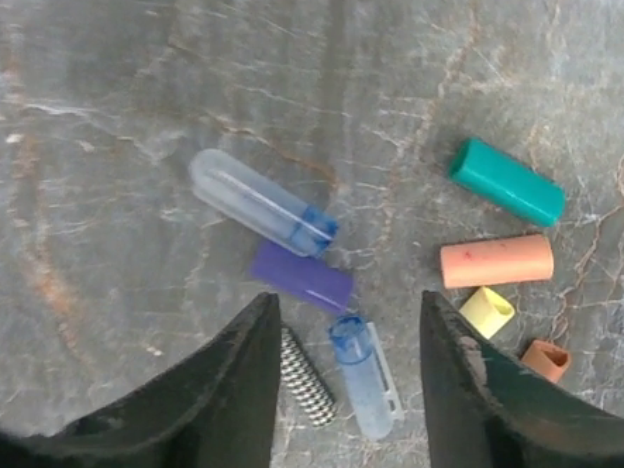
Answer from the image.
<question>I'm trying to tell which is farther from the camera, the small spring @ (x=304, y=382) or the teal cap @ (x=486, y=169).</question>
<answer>The small spring</answer>
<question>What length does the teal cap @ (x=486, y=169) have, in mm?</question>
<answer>About 32mm</answer>
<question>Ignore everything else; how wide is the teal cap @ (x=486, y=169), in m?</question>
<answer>About 0.013m</answer>
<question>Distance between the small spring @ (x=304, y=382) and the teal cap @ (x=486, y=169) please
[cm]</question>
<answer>About 9.1cm</answer>
